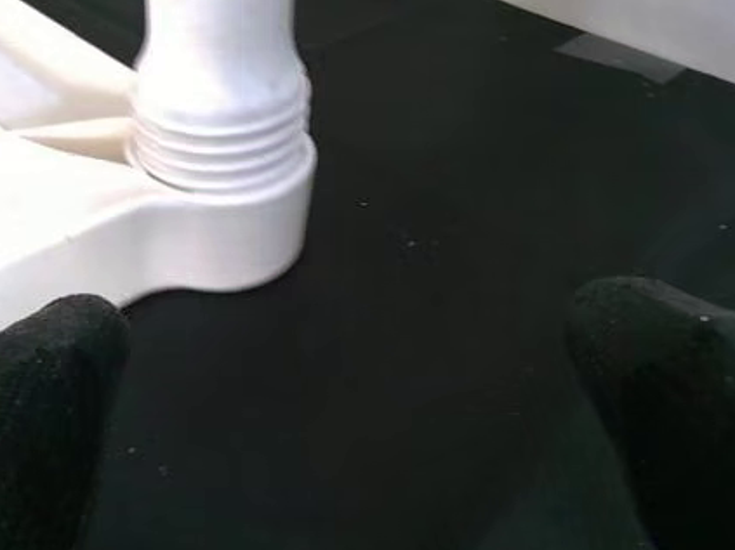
farther item, the spot at (65, 519) vs the spot at (228, 257): the spot at (228, 257)
d(the spot at (537, 536), the spot at (228, 257)): 116 millimeters
the spot at (317, 497) compared to the spot at (318, 278), nearer: the spot at (317, 497)
camera distance difference the spot at (537, 536) vs the spot at (11, 382): 115 millimeters
